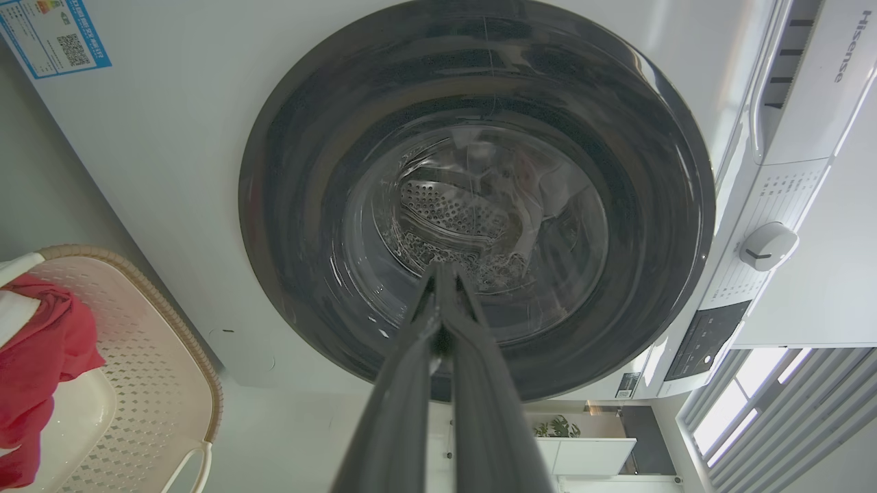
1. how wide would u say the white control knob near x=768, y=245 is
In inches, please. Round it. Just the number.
2
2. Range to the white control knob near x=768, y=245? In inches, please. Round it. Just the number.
12
